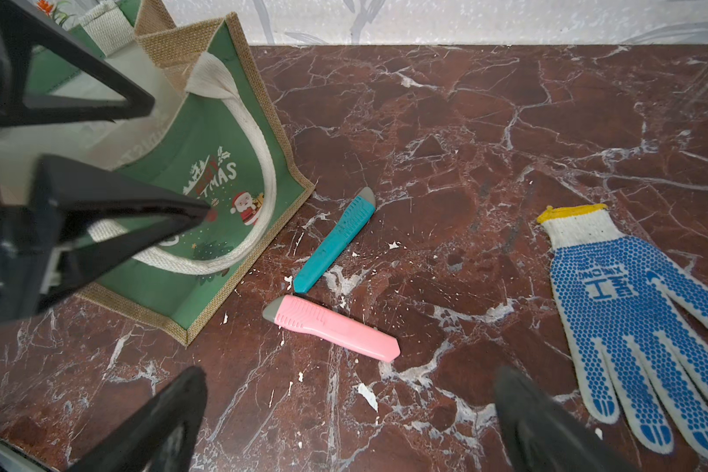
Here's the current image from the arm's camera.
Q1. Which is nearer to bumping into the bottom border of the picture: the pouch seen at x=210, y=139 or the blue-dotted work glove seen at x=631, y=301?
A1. The blue-dotted work glove.

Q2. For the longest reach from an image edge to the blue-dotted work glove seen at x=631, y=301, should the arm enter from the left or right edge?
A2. Left.

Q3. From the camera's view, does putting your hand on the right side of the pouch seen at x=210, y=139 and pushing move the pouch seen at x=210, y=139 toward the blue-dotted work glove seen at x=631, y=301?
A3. No.

